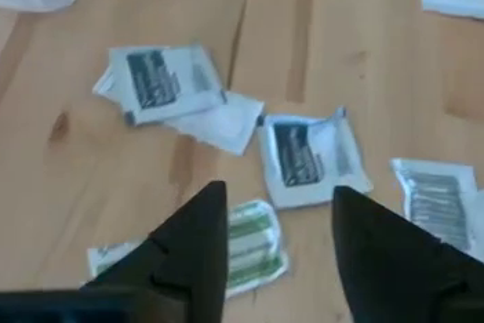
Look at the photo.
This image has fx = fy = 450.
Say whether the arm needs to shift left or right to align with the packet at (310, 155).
Should be right.
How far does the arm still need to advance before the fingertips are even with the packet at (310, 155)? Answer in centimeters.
Around 12.9 cm forward.
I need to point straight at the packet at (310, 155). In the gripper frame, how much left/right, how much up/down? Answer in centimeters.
Go 2.6 cm right and 4.3 cm down.
